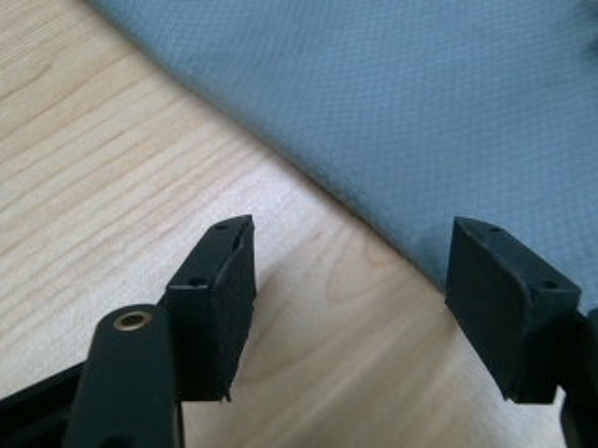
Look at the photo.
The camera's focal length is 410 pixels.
The range from the camera to the cloth at pixel (477,112) is twelve centimetres.
The spot at pixel (462,256) and the cloth at pixel (477,112) sit about five centimetres from each other.
The direct distance between the spot at pixel (546,359) and the spot at pixel (200,340) works out to six centimetres.
Judging by eye, the spot at pixel (546,359) is seven centimetres from the camera.
The image puts the spot at pixel (251,385) at a depth of ten centimetres.
Along the camera's viewing axis, the spot at pixel (567,238) is ten centimetres out.
The distance from the spot at pixel (567,238) to the spot at pixel (503,428) is five centimetres.
From where the picture was taken, the spot at pixel (70,363) is about eleven centimetres away.
